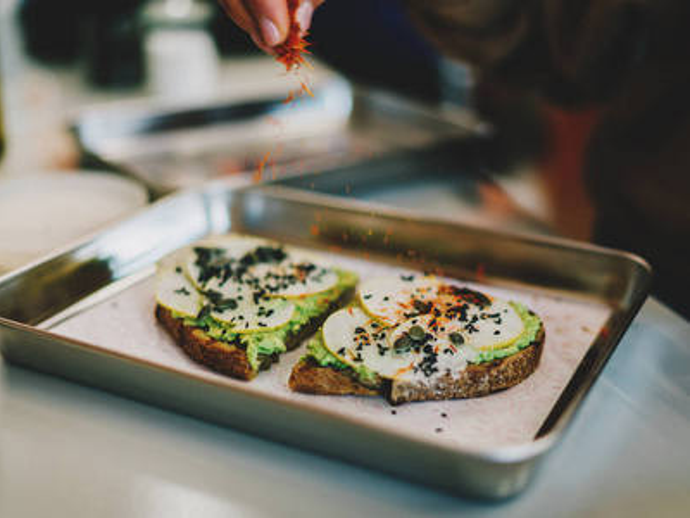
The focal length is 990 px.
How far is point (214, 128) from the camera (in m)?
0.734
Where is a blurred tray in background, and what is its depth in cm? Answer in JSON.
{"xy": [256, 137], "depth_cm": 72.5}
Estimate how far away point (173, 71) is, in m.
0.790
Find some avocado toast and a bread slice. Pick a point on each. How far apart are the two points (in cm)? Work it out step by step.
Avocado toast: pixel (421, 344), depth ≈ 43.9 cm
Bread slice: pixel (418, 389), depth ≈ 42.6 cm
Gap in the image plane ≈ 1.8 cm
Depth gap = 43.9 − 42.6 = 1.3 cm
Total distance = √(gap in the image plane² + depth gap²) = √(1.8² + 1.3²) = 2.2 cm
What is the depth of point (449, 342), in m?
0.441
